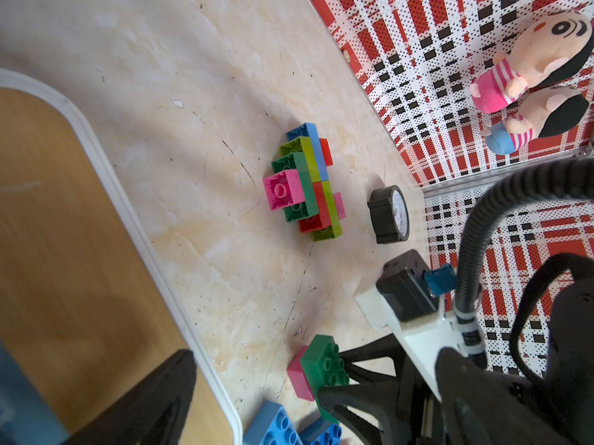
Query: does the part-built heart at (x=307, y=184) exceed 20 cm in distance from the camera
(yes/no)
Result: Yes
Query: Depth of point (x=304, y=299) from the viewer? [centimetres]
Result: 28 cm
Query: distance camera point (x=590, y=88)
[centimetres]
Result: 50 cm
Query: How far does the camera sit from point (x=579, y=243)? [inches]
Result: 24 in
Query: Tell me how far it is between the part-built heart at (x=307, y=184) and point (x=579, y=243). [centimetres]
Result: 83 cm
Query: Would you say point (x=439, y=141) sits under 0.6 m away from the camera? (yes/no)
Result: No
